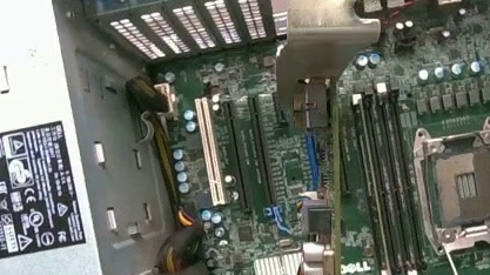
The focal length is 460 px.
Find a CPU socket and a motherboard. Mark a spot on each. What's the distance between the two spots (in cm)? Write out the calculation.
CPU socket: pixel (463, 170), depth: about 37.6 cm
Motherboard: pixel (463, 200), depth: about 37.7 cm
Offset in the image plane: about 2.4 cm
Depth offset = 37.7 - 37.6 = 0.1 cm
Straight-line distance = sqrt(offset in the image plane^2 + depth offset^2) = sqrt(2.4^2 + 0.1^2) = 2.4 cm
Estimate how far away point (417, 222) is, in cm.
37.9
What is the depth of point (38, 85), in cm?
24.2
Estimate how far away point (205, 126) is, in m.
0.372
